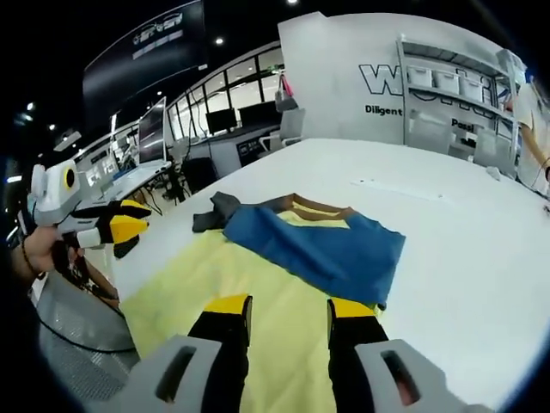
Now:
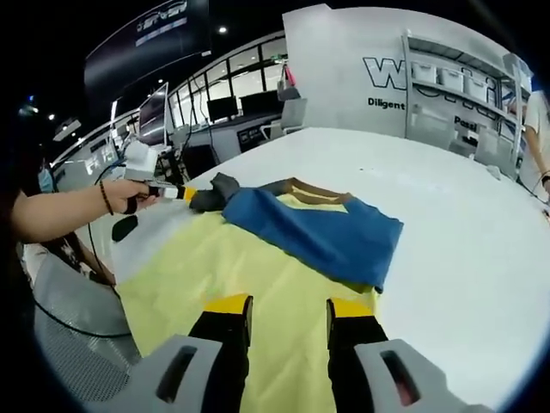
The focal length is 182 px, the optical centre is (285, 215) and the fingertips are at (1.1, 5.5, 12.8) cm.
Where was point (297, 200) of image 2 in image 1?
[298, 216]
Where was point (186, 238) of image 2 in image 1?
[188, 257]
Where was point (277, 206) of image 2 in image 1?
[278, 224]
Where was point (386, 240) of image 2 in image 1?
[388, 255]
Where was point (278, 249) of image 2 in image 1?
[281, 268]
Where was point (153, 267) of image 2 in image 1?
[155, 284]
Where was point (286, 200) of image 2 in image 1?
[287, 217]
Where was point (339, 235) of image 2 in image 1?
[341, 252]
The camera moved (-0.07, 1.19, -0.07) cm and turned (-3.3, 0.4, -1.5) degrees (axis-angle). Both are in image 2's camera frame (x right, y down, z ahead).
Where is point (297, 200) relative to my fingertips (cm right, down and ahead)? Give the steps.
Match in image 1: (298, 216)
Lens distortion: small
With the camera's turn undone = (298, 216) rotated by (3.3, -0.4, 1.5) degrees = (297, 206)
Shift in y = 206 − 200 = 6 px, too small to triangulate
Depth by eye ≈ 34.5 cm
Right of the camera ≈ 2.4 cm
Down from the camera ≈ -3.0 cm
Offset = (right, down, depth) − fingertips = (2.4, -3.0, 34.5) − (1.1, 5.5, 12.8) = (1.3, -8.5, 21.7) cm
Between the fingers? no
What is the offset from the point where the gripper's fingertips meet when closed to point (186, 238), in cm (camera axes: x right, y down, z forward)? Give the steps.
Match in image 1: (188, 257)
Lens distortion: too large to triangulate
Depth by eye ≈ 29.7 cm
Right of the camera ≈ -18.1 cm
Down from the camera ≈ 4.2 cm
Offset = (right, down, depth) − fingertips = (-18.1, 4.2, 29.7) − (1.1, 5.5, 12.8) = (-19.2, -1.3, 16.9) cm
Between the fingers? no
